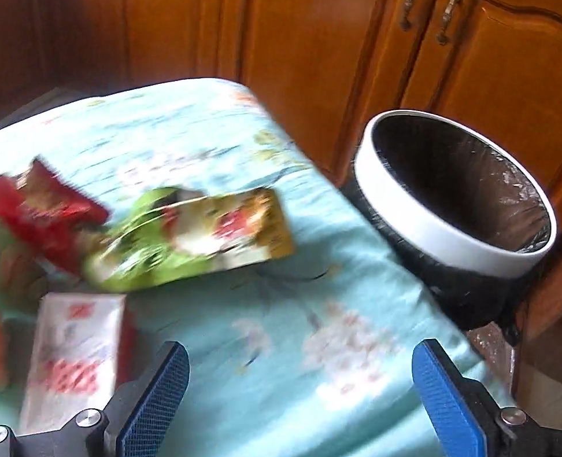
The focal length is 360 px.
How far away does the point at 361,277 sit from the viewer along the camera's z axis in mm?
225

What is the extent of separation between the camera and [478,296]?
9.17 inches

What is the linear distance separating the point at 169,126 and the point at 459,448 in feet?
1.09

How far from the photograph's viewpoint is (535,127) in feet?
1.76

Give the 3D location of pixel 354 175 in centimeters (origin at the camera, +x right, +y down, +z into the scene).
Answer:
(6.2, -4.6, 30.0)

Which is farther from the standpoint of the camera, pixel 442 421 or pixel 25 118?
pixel 25 118

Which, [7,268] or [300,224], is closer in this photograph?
[7,268]

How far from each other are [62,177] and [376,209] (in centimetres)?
26.1

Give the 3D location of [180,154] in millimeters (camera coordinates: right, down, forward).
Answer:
(-86, -64, 292)

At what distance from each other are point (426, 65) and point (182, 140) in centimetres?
51.1

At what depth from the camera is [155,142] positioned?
0.30 m

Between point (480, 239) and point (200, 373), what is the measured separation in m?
0.35

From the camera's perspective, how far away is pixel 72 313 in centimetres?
15.4

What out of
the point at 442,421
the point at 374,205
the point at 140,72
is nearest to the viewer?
the point at 442,421

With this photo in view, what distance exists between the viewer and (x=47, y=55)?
1107 mm

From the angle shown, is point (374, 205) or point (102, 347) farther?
point (374, 205)

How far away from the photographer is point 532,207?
0.990 ft

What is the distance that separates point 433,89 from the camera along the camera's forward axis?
0.61m

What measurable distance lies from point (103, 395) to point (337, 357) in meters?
0.12

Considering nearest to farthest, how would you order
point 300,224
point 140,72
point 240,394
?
point 240,394 < point 300,224 < point 140,72

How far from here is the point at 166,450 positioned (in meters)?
0.14

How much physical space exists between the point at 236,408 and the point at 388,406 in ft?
0.26

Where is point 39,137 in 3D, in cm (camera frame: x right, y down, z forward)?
(-24.8, -9.7, 29.7)
